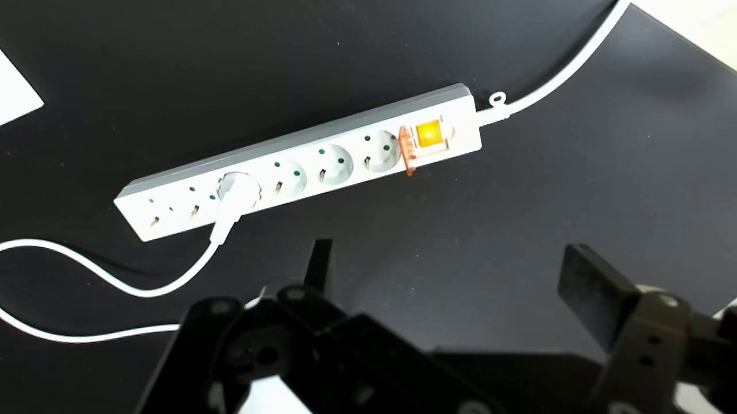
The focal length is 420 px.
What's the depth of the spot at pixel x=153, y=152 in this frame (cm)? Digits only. 38.7
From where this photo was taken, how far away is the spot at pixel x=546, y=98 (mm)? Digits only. 370
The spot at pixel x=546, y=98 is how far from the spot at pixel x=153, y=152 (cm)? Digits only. 35.5
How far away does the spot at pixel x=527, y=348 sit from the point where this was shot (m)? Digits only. 0.544
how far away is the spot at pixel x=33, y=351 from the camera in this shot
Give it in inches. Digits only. 20.7
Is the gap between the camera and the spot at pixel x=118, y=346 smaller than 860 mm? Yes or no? Yes
